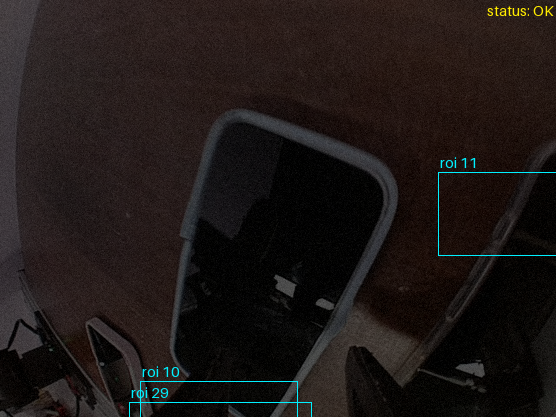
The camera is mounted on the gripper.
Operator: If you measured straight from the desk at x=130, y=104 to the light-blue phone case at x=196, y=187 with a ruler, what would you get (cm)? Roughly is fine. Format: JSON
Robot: {"answer_cm": 8}
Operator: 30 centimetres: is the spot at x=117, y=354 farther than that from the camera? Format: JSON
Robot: {"answer": false}
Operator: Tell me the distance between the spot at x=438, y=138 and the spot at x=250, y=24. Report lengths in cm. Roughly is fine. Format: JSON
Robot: {"answer_cm": 9}
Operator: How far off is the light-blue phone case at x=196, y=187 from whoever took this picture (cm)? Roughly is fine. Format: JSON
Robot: {"answer_cm": 12}
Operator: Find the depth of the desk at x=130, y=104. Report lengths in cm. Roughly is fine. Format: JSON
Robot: {"answer_cm": 16}
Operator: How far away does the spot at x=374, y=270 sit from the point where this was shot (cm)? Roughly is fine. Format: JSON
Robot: {"answer_cm": 10}
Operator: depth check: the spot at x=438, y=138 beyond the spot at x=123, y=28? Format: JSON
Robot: {"answer": false}
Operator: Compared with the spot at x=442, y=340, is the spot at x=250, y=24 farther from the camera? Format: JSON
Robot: {"answer": true}
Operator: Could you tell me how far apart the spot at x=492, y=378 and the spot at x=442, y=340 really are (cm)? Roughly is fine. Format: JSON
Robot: {"answer_cm": 3}
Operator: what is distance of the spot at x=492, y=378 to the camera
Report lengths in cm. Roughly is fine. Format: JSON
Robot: {"answer_cm": 8}
